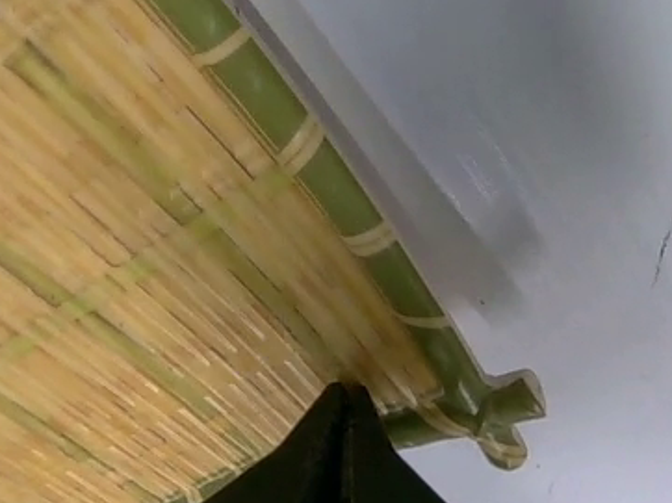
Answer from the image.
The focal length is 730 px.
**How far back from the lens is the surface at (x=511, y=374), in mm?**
Approximately 162 mm.

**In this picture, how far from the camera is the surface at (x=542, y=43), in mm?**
Estimated at 119 mm.

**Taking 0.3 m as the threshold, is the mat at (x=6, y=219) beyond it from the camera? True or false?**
false

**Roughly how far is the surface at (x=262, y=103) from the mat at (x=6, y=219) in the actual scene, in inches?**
About 2.1 in.

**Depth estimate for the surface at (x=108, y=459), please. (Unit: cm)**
It's roughly 17.3 cm from the lens.

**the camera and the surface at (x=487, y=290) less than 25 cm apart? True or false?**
true

